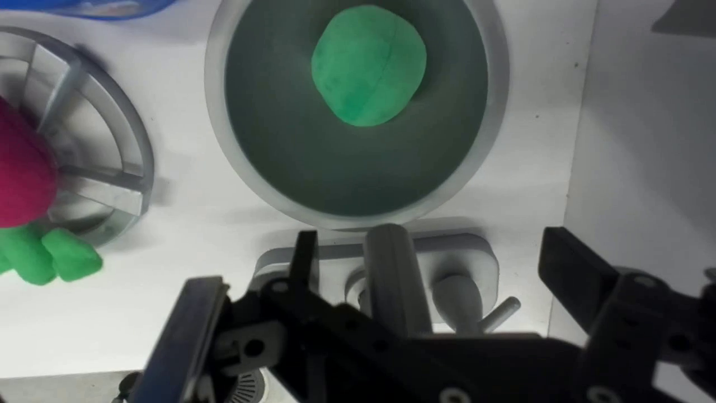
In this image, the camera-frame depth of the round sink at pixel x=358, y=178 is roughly 24.8 centimeters.
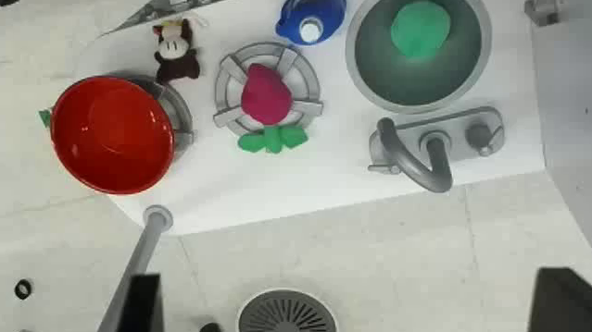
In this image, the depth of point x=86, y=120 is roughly 89.2 centimeters.
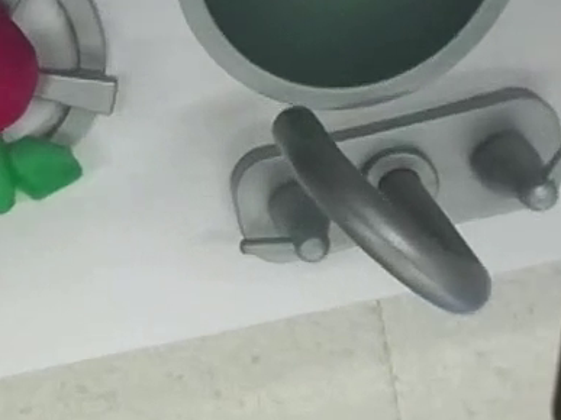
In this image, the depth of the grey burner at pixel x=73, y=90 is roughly 49.6 centimeters.
